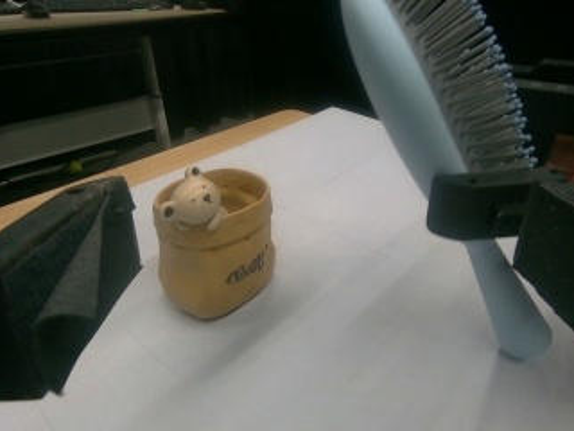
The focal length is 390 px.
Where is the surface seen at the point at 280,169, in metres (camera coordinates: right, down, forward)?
(-0.007, -0.054, 0.465)

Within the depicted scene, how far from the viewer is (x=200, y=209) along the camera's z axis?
218 millimetres

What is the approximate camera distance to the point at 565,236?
0.073m

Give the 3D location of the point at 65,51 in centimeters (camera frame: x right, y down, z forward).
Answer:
(-82.8, -61.6, 149.7)

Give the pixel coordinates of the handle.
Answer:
[501,297]

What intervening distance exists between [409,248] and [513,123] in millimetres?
215

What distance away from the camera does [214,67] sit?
2.252 metres

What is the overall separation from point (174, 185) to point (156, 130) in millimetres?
1660

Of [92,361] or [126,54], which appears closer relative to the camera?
[92,361]

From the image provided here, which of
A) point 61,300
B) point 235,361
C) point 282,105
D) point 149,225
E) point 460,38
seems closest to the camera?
point 61,300

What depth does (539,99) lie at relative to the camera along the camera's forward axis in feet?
0.553

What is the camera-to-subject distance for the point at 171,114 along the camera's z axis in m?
2.150

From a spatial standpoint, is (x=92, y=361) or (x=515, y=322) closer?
(x=515, y=322)

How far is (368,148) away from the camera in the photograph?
0.512 metres

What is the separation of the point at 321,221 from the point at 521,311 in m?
0.201

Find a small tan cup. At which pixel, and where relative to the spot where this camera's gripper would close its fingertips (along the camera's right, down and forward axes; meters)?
(219,243), offset (-0.051, 0.021, 0.134)

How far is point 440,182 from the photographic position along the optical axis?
0.123 m

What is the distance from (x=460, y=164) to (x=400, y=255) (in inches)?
8.27

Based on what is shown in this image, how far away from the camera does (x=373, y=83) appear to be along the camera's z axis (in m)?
0.123
